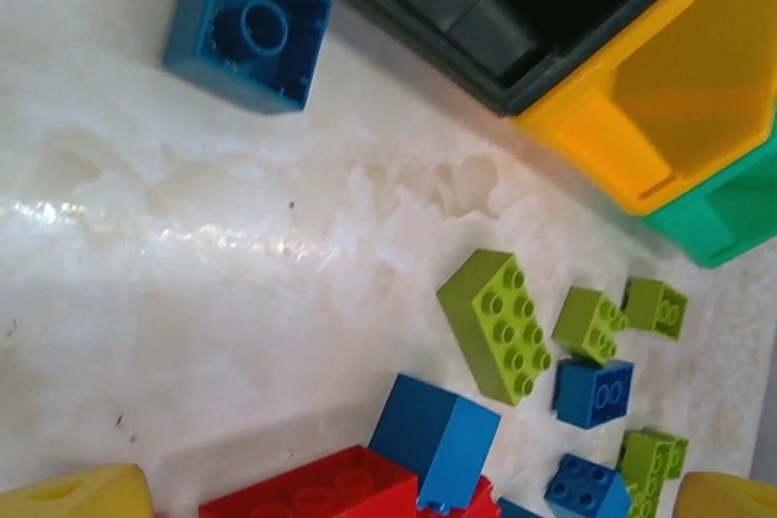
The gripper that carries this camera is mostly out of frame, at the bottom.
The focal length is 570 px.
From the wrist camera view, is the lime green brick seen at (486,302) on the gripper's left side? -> No.
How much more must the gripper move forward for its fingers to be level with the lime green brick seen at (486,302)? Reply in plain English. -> The forward distance from the fingertips along the gripper's axis to the lime green brick seen at (486,302) is 13 cm.
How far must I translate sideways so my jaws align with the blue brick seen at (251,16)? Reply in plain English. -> The left/right displacement of the blue brick seen at (251,16) relative to the tool tip is 4 cm left.
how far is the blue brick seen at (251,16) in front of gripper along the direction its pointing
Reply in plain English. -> The remaining forward travel before the fingers are even with the blue brick seen at (251,16) is 9 cm.
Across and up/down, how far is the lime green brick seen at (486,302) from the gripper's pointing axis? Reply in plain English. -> In the end effector's frame, pointing the fingers straight at the lime green brick seen at (486,302) calls for a shift of 3 cm right and 3 cm down.
